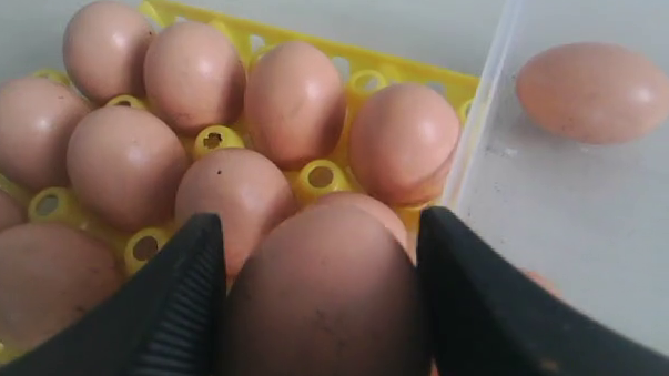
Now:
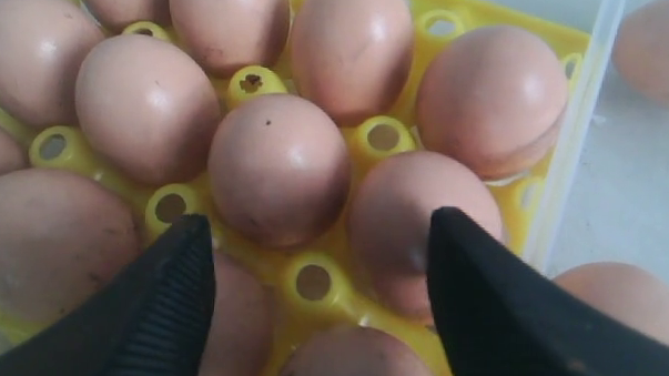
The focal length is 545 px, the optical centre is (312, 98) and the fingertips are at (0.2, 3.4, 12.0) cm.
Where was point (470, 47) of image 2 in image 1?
[380, 101]
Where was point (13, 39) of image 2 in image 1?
[15, 119]
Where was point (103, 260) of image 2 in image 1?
[88, 294]
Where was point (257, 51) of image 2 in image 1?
[218, 113]
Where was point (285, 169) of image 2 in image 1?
[235, 209]
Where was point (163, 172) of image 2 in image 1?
[138, 219]
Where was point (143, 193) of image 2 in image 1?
[122, 238]
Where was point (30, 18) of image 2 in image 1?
[29, 101]
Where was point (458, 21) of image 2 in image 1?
[381, 77]
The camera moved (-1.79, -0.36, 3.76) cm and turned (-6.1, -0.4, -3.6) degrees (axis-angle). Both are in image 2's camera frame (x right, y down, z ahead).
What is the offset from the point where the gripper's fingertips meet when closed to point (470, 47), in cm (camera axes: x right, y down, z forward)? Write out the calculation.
Same point in image 1: (380, 101)
Lens distortion: small
With the camera's turn undone = (380, 101) rotated by (6.1, 0.4, 3.6) degrees = (386, 47)
Shift in x = 386 - 470 = -84 px
Pixels from centre = 386 - 312 = 74 px
Depth = (focal length * move right - pixels from centre * move ahead) / shift = (545 * (-1.79) - 74 * 3.76) / (-84) = (-975.55 - 278.24) / (-84) = -1253.79 / (-84) = 14.9 cm
Right of the camera = (x - centre x) * depth / focal length = (470 - 312) * 14.9 / 545 = 4.3 cm
Down from the camera = (y - centre y) * depth / focal length = (47 - 98) * 14.9 / 545 = -1.4 cm
Offset = (right, down, depth) - fingertips = (4.3, -1.4, 14.9) - (0.2, 3.4, 12.0) = (4.1, -4.8, 2.9) cm
Between the fingers? no
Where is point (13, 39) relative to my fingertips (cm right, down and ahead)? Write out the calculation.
Same point in image 1: (15, 119)
Lens distortion: small
With the camera's turn undone = (15, 119) rotated by (6.1, 0.4, 3.6) degrees = (20, 42)
Shift in x = 20 - 13 = 7 px, too small to triangulate
Depth ≈ 16.9 cm
Right of the camera ≈ -9.1 cm
Down from the camera ≈ -1.8 cm
Offset = (right, down, depth) - fingertips = (-9.1, -1.8, 16.9) - (0.2, 3.4, 12.0) = (-9.3, -5.2, 4.9) cm
Between the fingers? no
